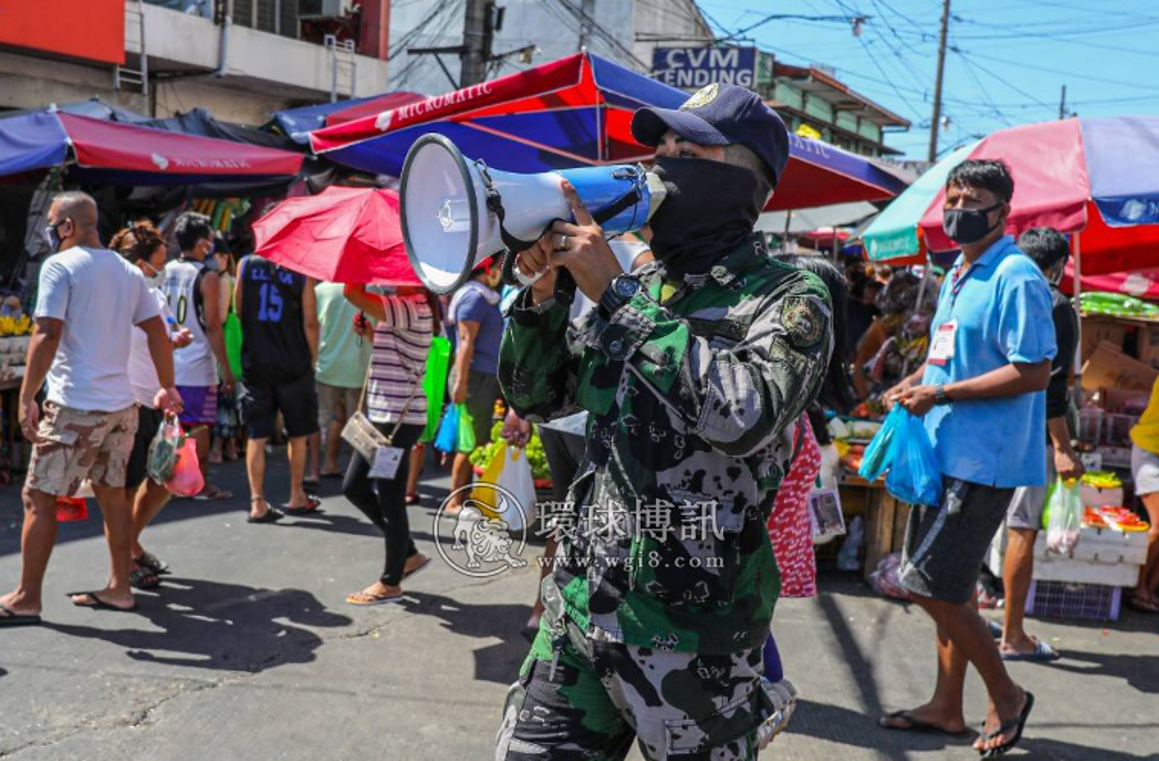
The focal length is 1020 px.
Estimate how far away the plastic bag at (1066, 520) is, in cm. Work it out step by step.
Endpoints: (1066, 479), (1061, 554)
True size ≈ 38.0 cm
Size in the image = √((1066 - 1061)² + (554 - 479)²) = 75 px
Distance = focal length × true size / size in the image = 1020 × 38.0 / 75 = 516.8 cm
